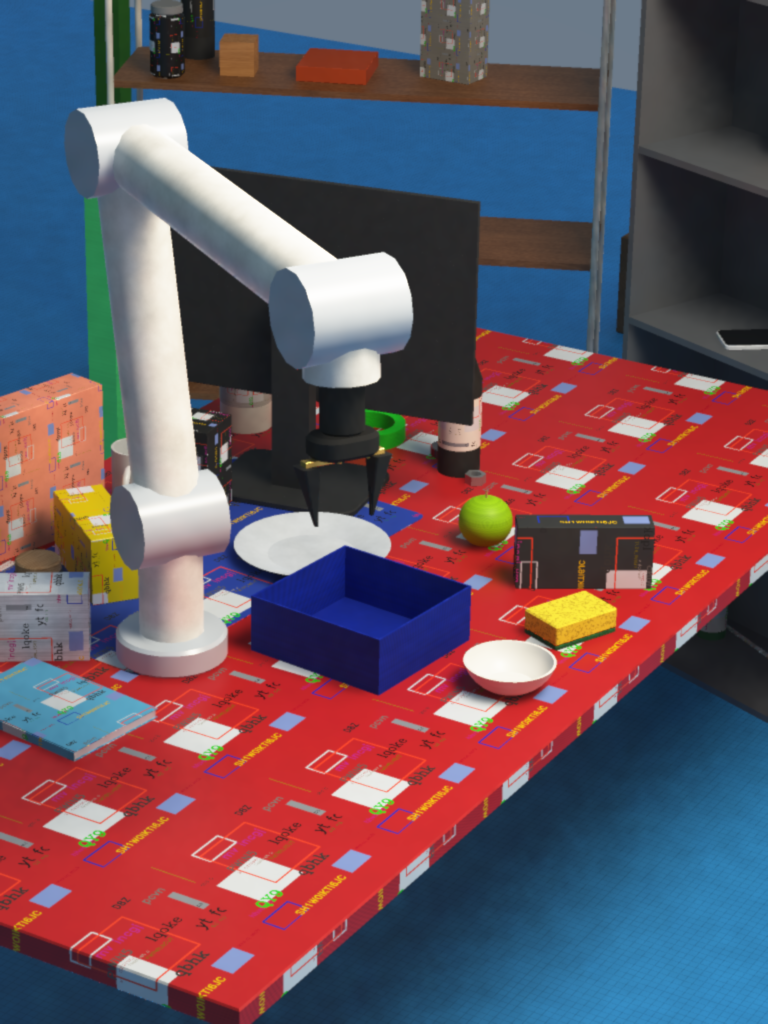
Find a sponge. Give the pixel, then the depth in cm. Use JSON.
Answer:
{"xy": [570, 620], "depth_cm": 338.0}

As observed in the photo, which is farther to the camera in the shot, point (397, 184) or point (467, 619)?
point (397, 184)

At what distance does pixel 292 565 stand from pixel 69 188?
3.746 metres

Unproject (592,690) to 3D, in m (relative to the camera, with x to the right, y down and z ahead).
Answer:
(0.247, 0.212, 3.282)

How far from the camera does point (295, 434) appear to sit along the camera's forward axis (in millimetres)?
3760

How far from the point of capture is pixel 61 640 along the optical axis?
331.4cm

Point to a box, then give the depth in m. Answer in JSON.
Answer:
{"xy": [92, 543], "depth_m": 3.433}

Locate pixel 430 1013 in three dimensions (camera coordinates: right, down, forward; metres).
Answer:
(0.063, 0.679, 3.747)

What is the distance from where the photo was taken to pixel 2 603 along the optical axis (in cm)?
328.9

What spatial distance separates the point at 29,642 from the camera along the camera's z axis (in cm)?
331.2

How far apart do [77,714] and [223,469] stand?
634 mm

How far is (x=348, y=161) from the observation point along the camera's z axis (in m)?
7.410

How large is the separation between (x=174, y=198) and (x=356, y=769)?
66.5 centimetres

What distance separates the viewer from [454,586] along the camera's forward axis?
133.22 inches

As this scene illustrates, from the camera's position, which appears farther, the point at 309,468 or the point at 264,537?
the point at 264,537

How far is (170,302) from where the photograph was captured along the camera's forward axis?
3.203 meters

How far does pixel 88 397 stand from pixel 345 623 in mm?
480

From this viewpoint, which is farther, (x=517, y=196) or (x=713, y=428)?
(x=517, y=196)

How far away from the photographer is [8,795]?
303.1 cm
